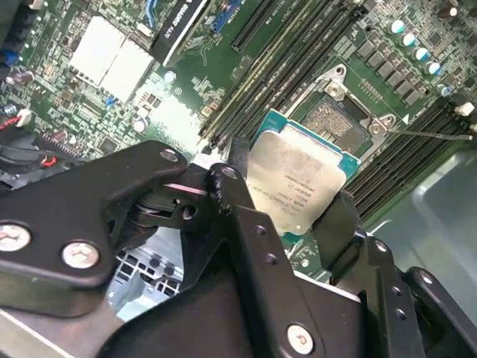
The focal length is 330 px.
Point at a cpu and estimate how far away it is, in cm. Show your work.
Pixel: (300, 178)
Endpoints: (248, 155), (329, 203)
Size in the image = sqrt((329 - 248)**2 + (203 - 155)**2) = 94 px
Actual size ~ 4.2 cm
Depth = focal length * actual size / size in the image = 330 * 4.2 / 94 = 14.7 cm
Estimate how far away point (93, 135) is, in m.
0.264
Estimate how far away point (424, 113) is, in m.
0.256
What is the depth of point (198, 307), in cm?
6.6
